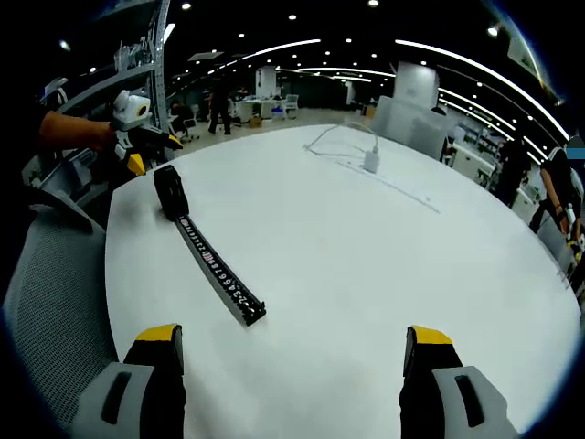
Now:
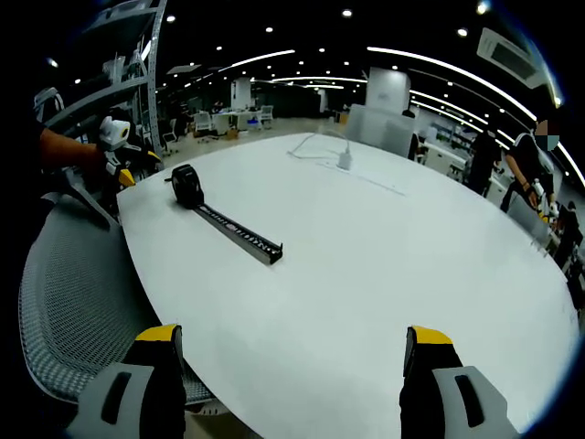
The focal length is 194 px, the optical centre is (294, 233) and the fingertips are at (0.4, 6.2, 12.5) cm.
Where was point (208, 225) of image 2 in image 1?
[184, 244]
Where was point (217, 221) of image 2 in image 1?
[192, 242]
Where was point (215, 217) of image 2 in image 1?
[192, 234]
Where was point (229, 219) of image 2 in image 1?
[206, 239]
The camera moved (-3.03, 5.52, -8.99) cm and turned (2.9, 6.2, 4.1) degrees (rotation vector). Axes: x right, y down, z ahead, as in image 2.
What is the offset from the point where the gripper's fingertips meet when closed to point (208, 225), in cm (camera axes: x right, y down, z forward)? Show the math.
In image 1: (184, 244)
Lens distortion: too large to triangulate
Depth by eye ≈ 31.9 cm
Right of the camera ≈ -15.1 cm
Down from the camera ≈ -1.4 cm
From the fingertips = (right, down, depth) - fingertips = (-15.1, -1.4, 31.9) - (0.4, 6.2, 12.5) = (-15.5, -7.6, 19.4) cm
Would closing now pinch that exact spot? no
